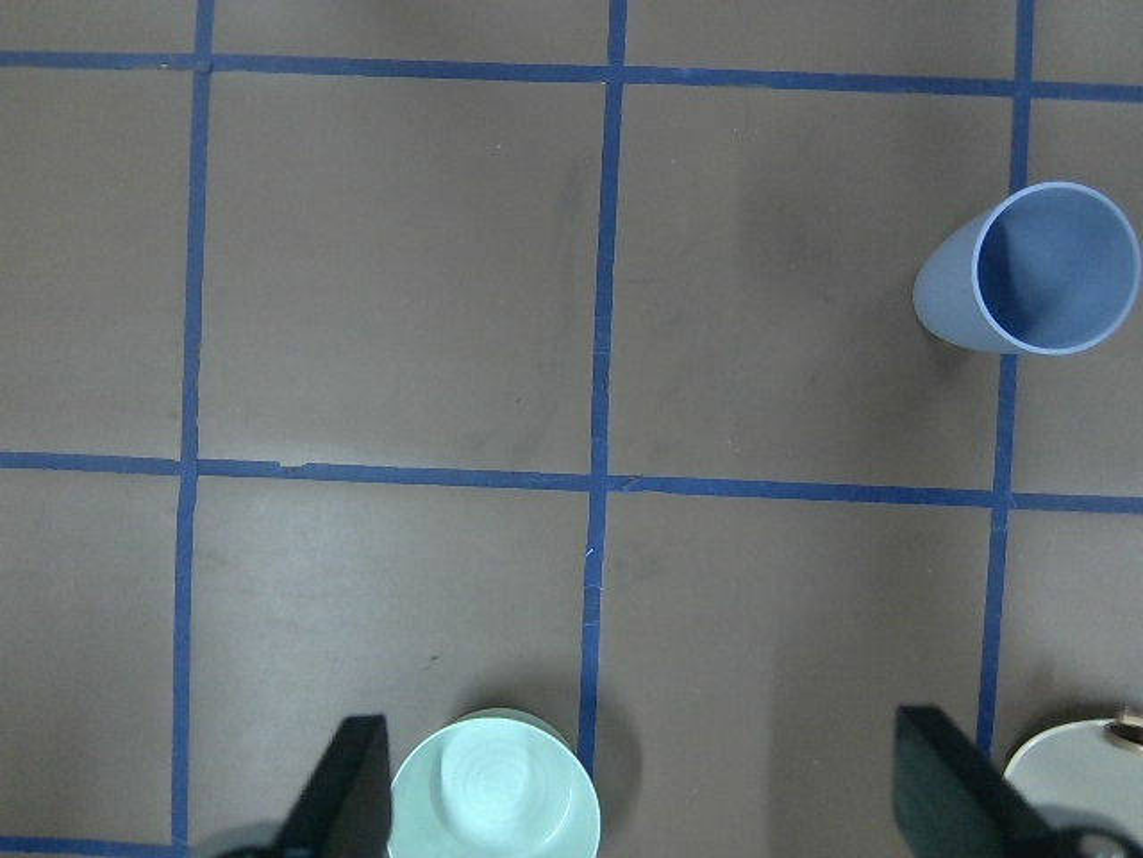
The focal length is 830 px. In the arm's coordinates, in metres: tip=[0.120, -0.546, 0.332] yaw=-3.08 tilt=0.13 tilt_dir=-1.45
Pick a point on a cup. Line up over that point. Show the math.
Cup: at (1038, 277)
Spot straight below the gripper: (606, 542)
Gap right in the picture ~ 0.237 m
Gap up in the picture ~ 0.145 m
Picture right, in the arm's axes = (cos(yaw), sin(yaw)) = (cos(-3.08), sin(-3.08)) = (-0.998, -0.062)
Picture up, in the arm's axes = (-sin(yaw), cos(yaw)) = (0.062, -0.998)
Move = gap right * picture right + gap up * picture up = 0.237 * (-0.998, -0.062) + 0.145 * (0.062, -0.998) = (-0.228, -0.159) m
Goal = tip + move = (0.120, -0.546) + (-0.228, -0.159) = (-0.108, -0.705) m
Distance to move = sqrt((-0.228)**2 + (-0.159)**2) = 0.278 m
Lined up before moving (within 0.02 m)? 0.278 >= 0.02, so no
